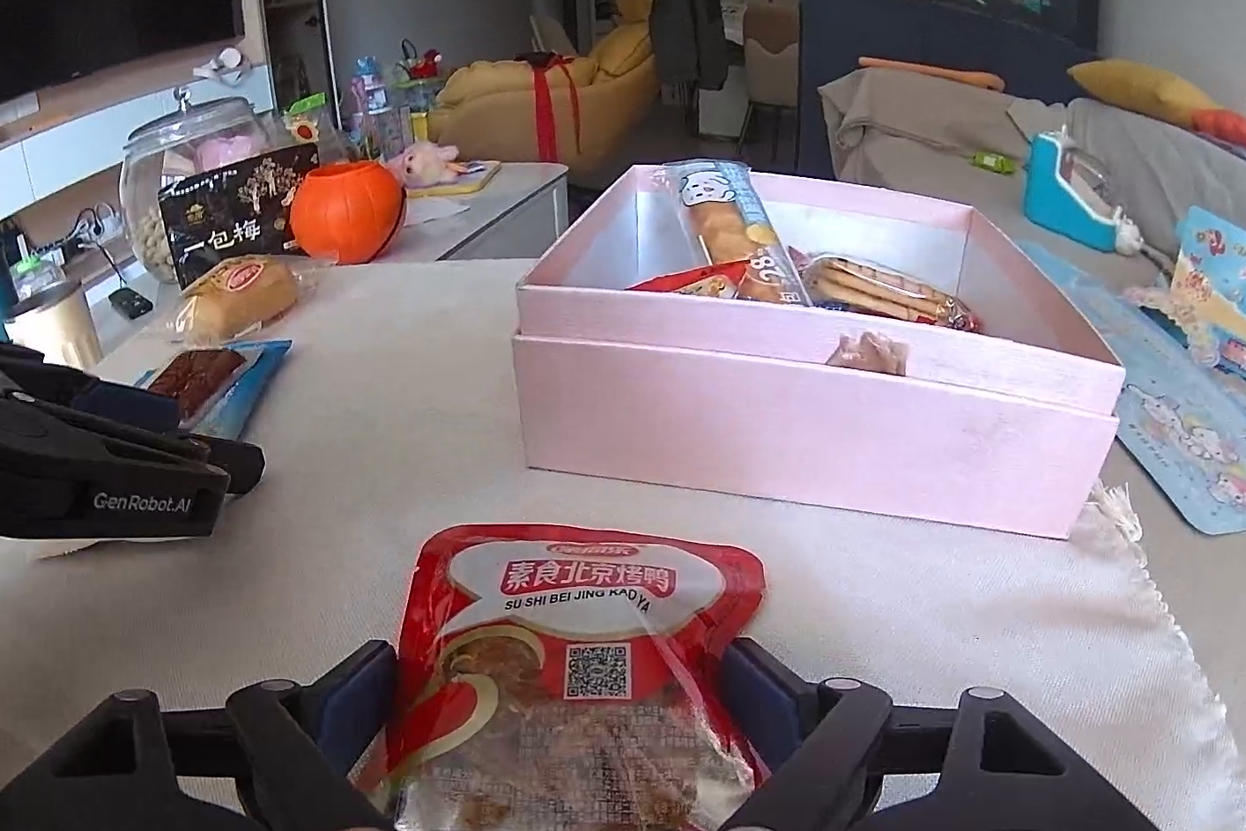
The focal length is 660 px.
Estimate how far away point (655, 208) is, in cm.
32.7
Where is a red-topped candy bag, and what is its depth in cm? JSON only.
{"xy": [555, 700], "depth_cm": 11.6}
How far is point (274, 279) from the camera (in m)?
0.35
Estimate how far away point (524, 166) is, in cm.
123.9
